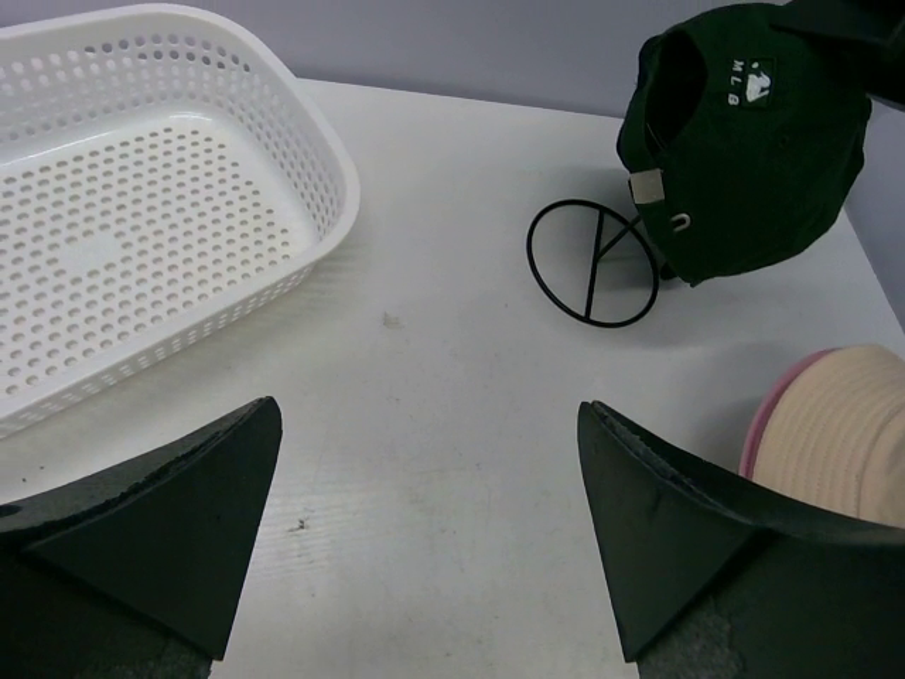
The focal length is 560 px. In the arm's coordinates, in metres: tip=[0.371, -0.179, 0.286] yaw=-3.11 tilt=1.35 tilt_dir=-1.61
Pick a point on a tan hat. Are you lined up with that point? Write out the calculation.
Tan hat: at (825, 444)
Going straight down, the gripper lands at: (325, 535)
Error right in the picture ≈ 0.312 m
Error up in the picture ≈ 0.058 m
Picture right, in the arm's axes = (cos(yaw), sin(yaw)) = (cos(-3.11), sin(-3.11)) = (-1.000, -0.032)
Picture up, in the arm's axes = (-sin(yaw), cos(yaw)) = (0.032, -1.000)
Move = error right × picture right + error up × picture up = 0.312 × (-1.000, -0.032) + 0.058 × (0.032, -1.000) = (-0.310, -0.068) m
New position = tip + move = (0.371, -0.179) + (-0.310, -0.068) = (0.061, -0.247) m
Distance to move = √((-0.310)² + (-0.068)²) = 0.317 m
Lined up (within 0.02 m)? 0.317 ≥ 0.02, so no
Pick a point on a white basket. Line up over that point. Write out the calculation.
White basket: at (177, 187)
Going straight down, the gripper lands at: (325, 535)
Error right in the picture ≈ -0.149 m
Error up in the picture ≈ 0.257 m
Picture right, in the arm's axes = (cos(yaw), sin(yaw)) = (cos(-3.11), sin(-3.11)) = (-1.000, -0.032)
Picture up, in the arm's axes = (-sin(yaw), cos(yaw)) = (0.032, -1.000)
Move = error right × picture right + error up × picture up = -0.149 × (-1.000, -0.032) + 0.257 × (0.032, -1.000) = (0.157, -0.252) m
New position = tip + move = (0.371, -0.179) + (0.157, -0.252) = (0.528, -0.431) m
Distance to move = √(0.157² + (-0.252)²) = 0.297 m
Lined up to begin with (within 0.02 m)? 0.297 ≥ 0.02, so no
